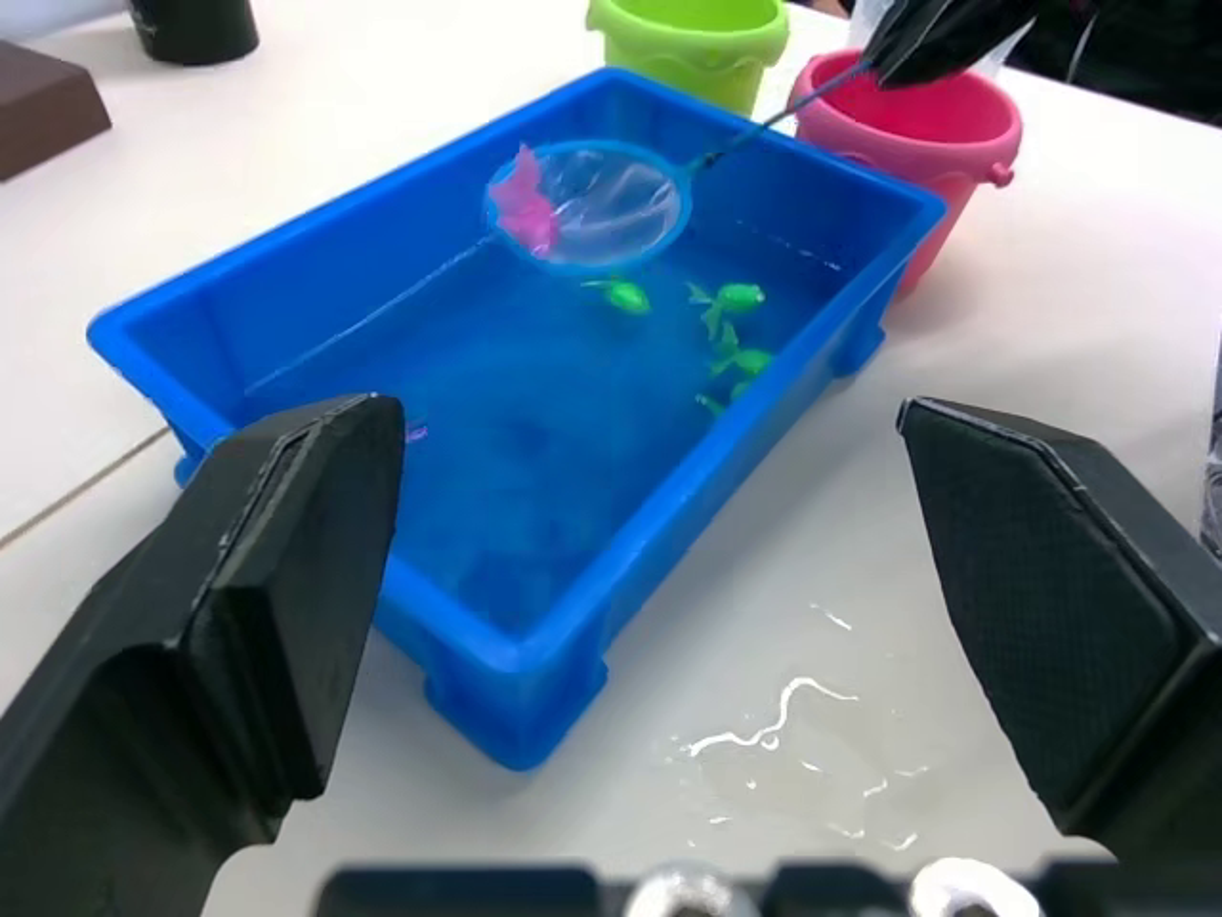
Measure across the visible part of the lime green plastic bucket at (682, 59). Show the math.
Physical size ≈ 9.7 cm
Edges: (604, 59), (779, 59)
Size in pixels = 779 - 604 = 175 px
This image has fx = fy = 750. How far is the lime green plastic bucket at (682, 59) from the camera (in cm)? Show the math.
Distance from the camera = focal length * physical size / size in pixels = 750 * 9.7 / 175 = 41.6 cm
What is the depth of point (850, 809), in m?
0.22
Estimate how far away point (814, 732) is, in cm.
23.1
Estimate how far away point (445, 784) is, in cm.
21.5
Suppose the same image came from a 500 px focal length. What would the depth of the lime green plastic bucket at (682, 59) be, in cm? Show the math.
Distance from the camera = focal length * physical size / size in pixels = 500 * 9.7 / 175 = 27.7 cm
